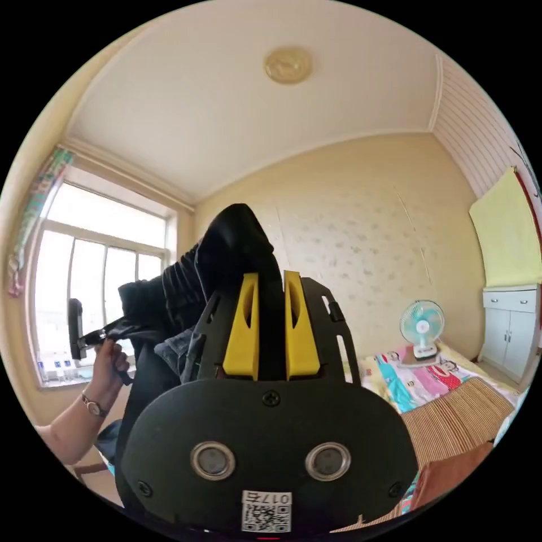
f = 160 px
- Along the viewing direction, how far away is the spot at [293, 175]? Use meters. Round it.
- Roughly 1.65m.
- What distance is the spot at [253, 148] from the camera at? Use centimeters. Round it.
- Estimated at 159cm.
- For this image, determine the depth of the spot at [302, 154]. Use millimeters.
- Around 1626mm.
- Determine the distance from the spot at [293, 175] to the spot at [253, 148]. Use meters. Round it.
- Best guess: 0.64m.
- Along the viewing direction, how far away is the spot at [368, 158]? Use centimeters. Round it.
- Looks like 130cm.
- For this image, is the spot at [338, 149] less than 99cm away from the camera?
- nope
